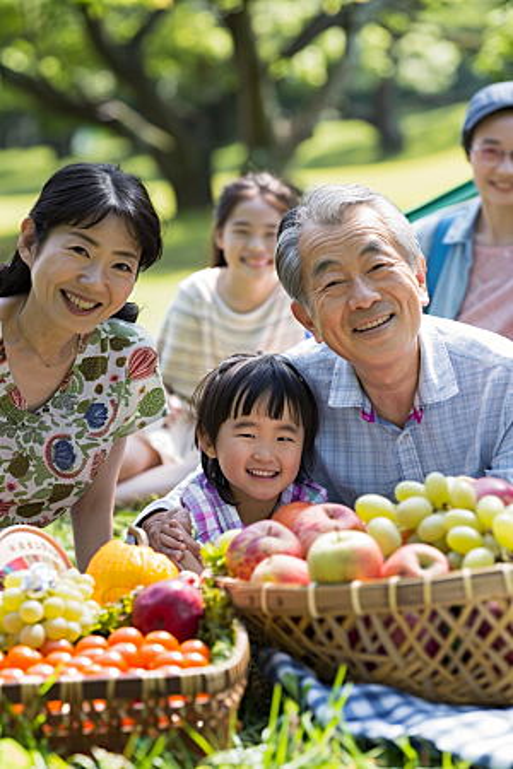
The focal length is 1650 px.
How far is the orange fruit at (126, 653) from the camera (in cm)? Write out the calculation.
Endpoints: (116, 643), (139, 666)
True size: about 3.3 cm
Size in pixels = sqrt((139 - 116)^2 + (666 - 643)^2) = 33 px
Depth = focal length * true size / size in pixels = 1650 * 3.3 / 33 = 165.0 cm
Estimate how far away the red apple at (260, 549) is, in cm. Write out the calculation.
Endpoints: (227, 568), (298, 538)
True size: about 8.4 cm
Size in pixels = sqrt((298 - 227)^2 + (568 - 538)^2) = 77 px
Depth = focal length * true size / size in pixels = 1650 * 8.4 / 77 = 180.0 cm
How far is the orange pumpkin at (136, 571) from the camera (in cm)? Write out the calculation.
Endpoints: (93, 599), (175, 565)
True size: about 10.2 cm
Size in pixels = sqrt((175 - 93)^2 + (599 - 565)^2) = 89 px
Depth = focal length * true size / size in pixels = 1650 * 10.2 / 89 = 189.1 cm
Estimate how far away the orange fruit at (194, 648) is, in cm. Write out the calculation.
Endpoints: (180, 645), (210, 655)
True size: about 3.3 cm
Size in pixels = sqrt((210 - 180)^2 + (655 - 645)^2) = 32 px
Depth = focal length * true size / size in pixels = 1650 * 3.3 / 32 = 170.2 cm
